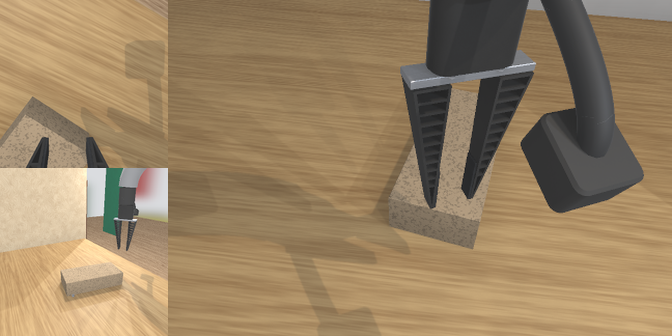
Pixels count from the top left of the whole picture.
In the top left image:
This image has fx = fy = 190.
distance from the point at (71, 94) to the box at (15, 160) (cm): 11.4
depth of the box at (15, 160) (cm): 23.6
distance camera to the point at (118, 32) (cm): 25.2
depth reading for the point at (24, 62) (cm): 25.2
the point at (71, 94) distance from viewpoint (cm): 27.4
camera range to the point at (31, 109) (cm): 23.5
